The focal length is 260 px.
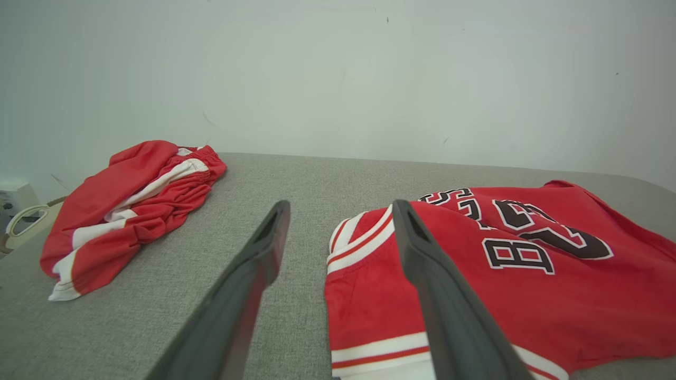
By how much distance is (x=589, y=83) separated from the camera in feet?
1.78

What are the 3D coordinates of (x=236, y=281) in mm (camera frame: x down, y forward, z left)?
(27, 71, 27)

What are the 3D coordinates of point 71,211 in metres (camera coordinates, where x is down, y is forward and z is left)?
(0.026, 0.231, 0.246)

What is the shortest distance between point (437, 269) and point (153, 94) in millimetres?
661

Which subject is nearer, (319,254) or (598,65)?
(319,254)

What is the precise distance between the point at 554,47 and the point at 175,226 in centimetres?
73.9

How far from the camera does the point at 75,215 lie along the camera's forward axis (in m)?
0.23

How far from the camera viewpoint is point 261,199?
0.992 feet

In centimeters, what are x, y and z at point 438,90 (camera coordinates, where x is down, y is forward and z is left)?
(-19.9, 54.9, -21.9)

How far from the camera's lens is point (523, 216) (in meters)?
0.24

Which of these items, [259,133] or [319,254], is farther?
[259,133]

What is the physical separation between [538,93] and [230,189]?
0.66 metres

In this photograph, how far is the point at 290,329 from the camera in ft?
0.58

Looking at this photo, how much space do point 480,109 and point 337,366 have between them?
0.59 m

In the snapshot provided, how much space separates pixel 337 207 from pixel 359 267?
104 millimetres

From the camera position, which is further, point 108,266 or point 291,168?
point 291,168

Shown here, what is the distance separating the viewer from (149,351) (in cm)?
16.2

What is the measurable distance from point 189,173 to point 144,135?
15.80 inches

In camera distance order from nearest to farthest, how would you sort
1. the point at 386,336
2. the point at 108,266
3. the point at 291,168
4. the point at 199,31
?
the point at 386,336 → the point at 108,266 → the point at 291,168 → the point at 199,31

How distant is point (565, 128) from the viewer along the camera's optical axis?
23.11 inches

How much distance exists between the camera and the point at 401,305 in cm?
17.6

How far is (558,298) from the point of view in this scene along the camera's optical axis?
187 mm

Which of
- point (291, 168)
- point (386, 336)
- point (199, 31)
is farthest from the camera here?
point (199, 31)
